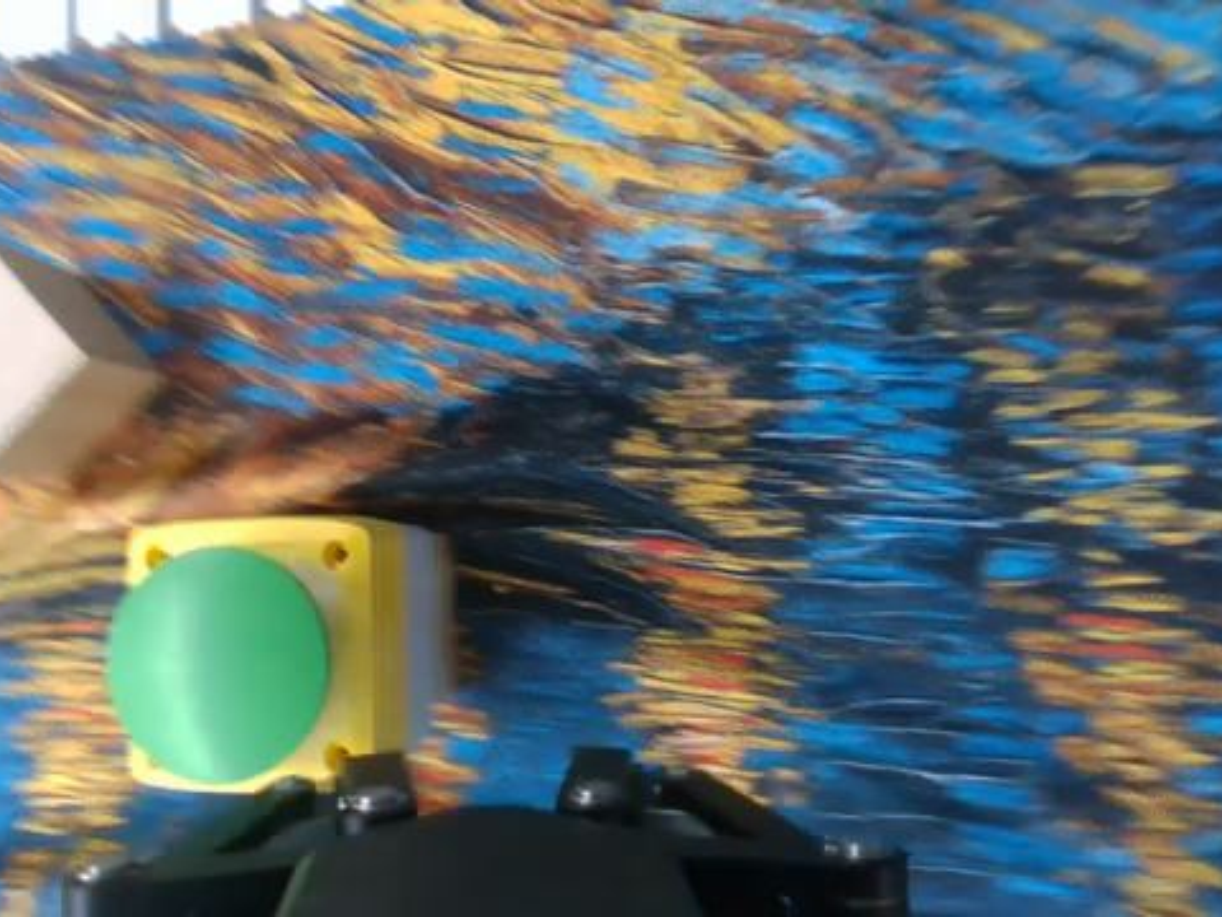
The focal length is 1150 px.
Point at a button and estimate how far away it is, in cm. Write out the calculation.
Position in the image: (217, 655)
Opposite edges: (182, 557), (254, 772)
Apparent span = √((254 - 182)² + (772 - 557)²) = 227 px
Real span ≈ 5.8 cm
Depth = focal length · real span / apparent span = 1150 · 5.8 / 227 = 29.4 cm
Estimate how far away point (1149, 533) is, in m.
0.385
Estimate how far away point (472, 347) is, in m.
0.434
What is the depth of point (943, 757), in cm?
39.0
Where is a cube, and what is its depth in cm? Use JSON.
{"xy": [8, 362], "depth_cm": 40.3}
